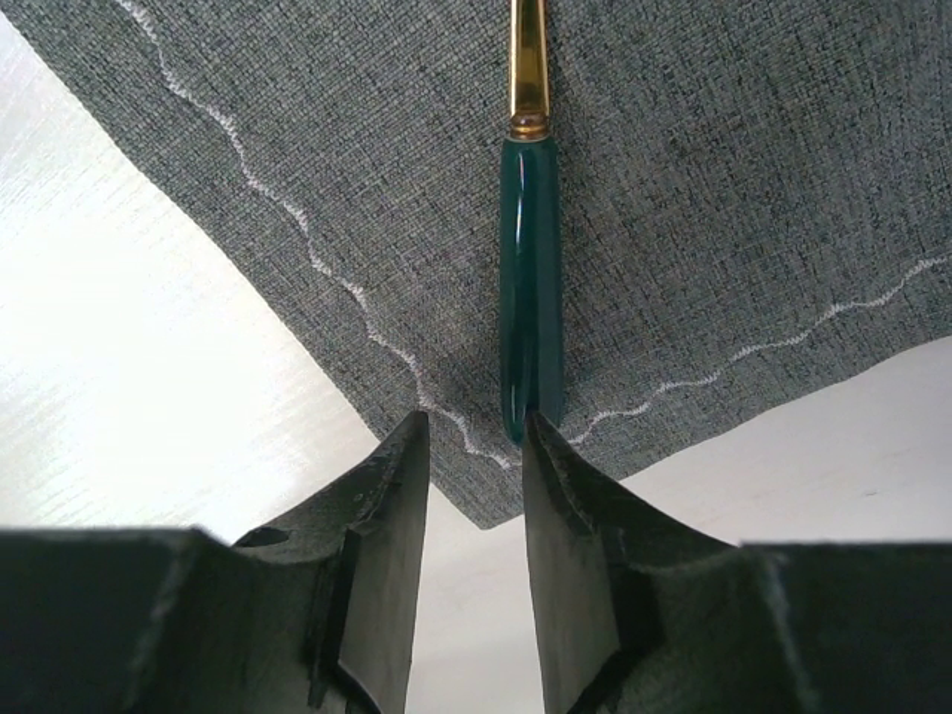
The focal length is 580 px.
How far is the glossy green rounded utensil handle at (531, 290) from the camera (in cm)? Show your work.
Actual size: about 1.4 cm
Endpoints: (500, 290), (560, 290)
Size in pixels = 560 - 500 = 60 px
Depth = focal length * actual size / size in pixels = 580 * 1.4 / 60 = 13.5 cm
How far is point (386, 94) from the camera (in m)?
0.119
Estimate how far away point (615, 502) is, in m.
0.089
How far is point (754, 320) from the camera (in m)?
0.144
